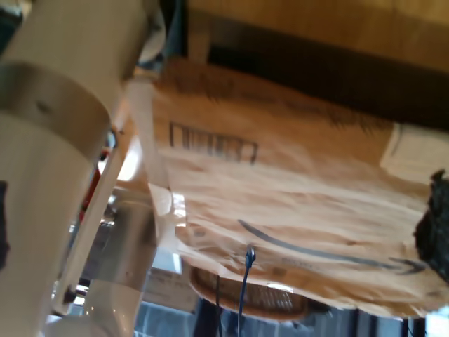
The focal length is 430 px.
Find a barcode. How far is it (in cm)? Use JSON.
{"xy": [229, 147], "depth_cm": 36.9}
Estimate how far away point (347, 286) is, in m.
0.790
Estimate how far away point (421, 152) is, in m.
0.339
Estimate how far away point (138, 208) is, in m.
0.819
